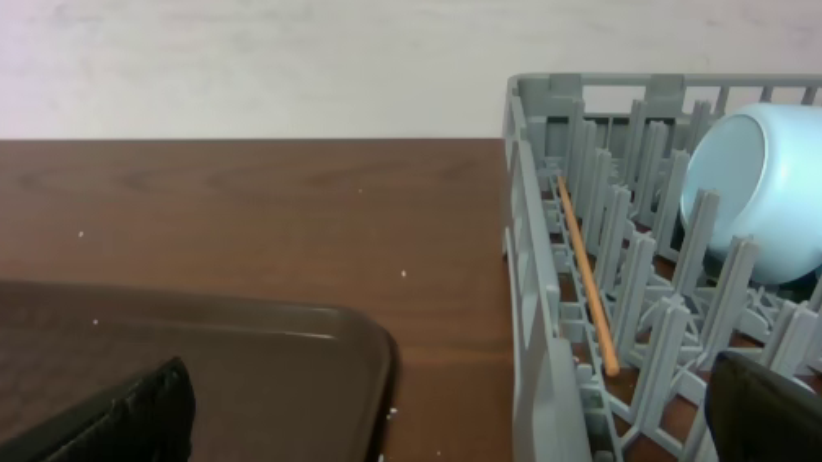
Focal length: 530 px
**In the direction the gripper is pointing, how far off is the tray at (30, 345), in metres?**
0.195

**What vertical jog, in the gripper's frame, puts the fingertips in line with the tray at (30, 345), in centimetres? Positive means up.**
-15.0

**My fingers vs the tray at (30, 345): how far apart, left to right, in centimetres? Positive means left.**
26.3

